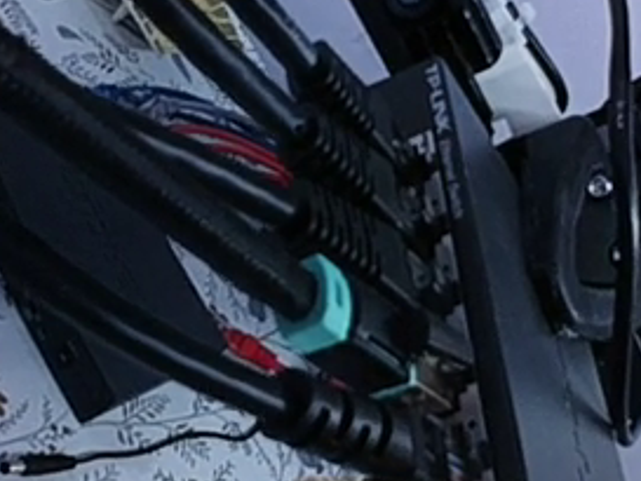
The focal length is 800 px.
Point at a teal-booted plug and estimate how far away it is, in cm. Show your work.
Position in the image: (325, 329)
Edges: (304, 352), (339, 270)
Size in pixels = √((339 − 304)² + (352 − 270)²) = 89 px
True size ≈ 1.1 cm
Depth = focal length × true size / size in pixels = 800 × 1.1 / 89 = 9.9 cm
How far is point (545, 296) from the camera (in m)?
0.173
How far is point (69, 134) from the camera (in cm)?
7.5
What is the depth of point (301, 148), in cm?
11.4
